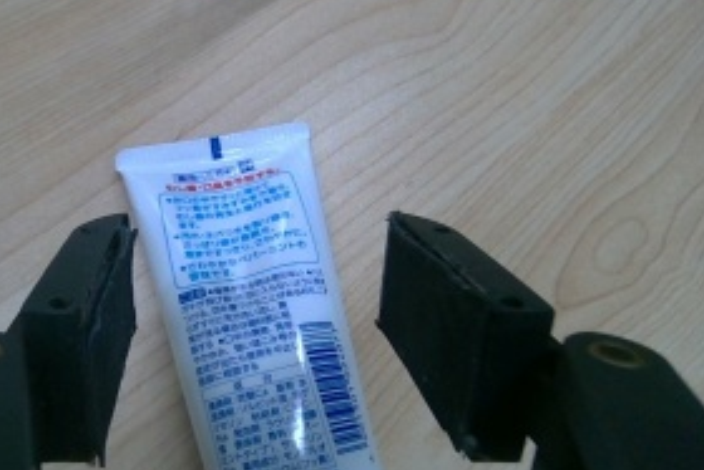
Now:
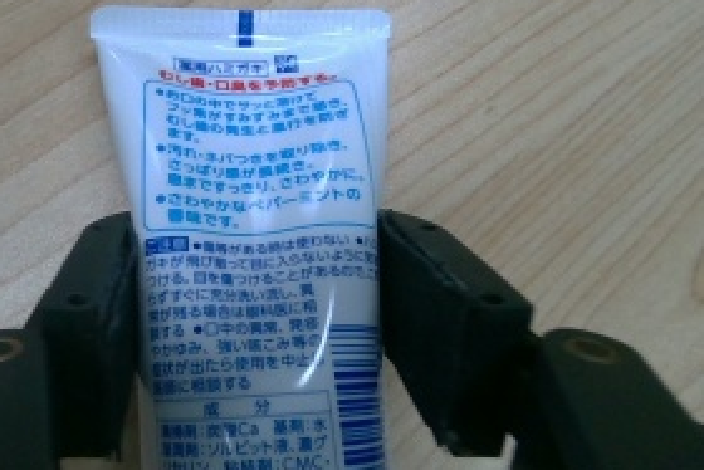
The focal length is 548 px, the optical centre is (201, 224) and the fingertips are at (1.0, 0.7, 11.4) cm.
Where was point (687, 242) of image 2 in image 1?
[550, 267]
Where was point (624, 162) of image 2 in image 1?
[503, 215]
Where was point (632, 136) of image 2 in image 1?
[507, 198]
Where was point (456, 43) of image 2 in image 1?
[383, 141]
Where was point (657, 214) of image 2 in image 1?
[528, 249]
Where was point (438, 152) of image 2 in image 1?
[376, 214]
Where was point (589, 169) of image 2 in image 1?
[479, 221]
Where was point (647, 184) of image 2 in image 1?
[520, 229]
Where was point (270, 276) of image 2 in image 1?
[259, 300]
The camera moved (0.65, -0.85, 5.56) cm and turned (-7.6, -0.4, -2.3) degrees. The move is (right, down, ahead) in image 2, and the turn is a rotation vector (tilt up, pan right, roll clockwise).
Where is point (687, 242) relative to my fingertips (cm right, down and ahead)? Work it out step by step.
Same point in image 1: (550, 267)
Lens distortion: small
Without the rotation = (550, 267) rotated by (7.6, 0.4, 2.3) degrees = (554, 208)
Shift in x = 554 - 687 = -133 px
Pixels from centre = 554 - 201 = 353 px
Depth = (focal length * move right - pixels from centre * move ahead) / shift = (548 * 0.65 - 353 * 5.56) / (-133) = (356.2 - 1962.68) / (-133) = -1606.48 / (-133) = 12.1 cm
Right of the camera: about 10.9 cm
Down from the camera: about 0.4 cm
Offset = (right, down, depth) - fingertips = (10.9, 0.4, 12.1) - (1.0, 0.7, 11.4) = (9.9, -0.3, 0.7) cm
Between the fingers? no
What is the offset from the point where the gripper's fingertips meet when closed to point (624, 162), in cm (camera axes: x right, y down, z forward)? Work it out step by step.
Same point in image 1: (503, 215)
Lens distortion: small
Without the rotation = (503, 215) rotated by (7.6, 0.4, 2.3) degrees = (513, 154)
Shift in x = 513 - 624 = -111 px
Pixels from centre = 513 - 201 = 312 px
Depth = (focal length * move right - pixels from centre * move ahead) / shift = (548 * 0.65 - 312 * 5.56) / (-111) = (356.2 - 1734.72) / (-111) = -1378.52 / (-111) = 12.4 cm
Right of the camera = (x - centre x) * depth / focal length = (624 - 201) * 12.4 / 548 = 9.6 cm
Down from the camera = (y - centre y) * depth / focal length = (162 - 224) * 12.4 / 548 = -1.4 cm
Offset = (right, down, depth) - fingertips = (9.6, -1.4, 12.4) - (1.0, 0.7, 11.4) = (8.6, -2.1, 1.0) cm
Between the fingers? no
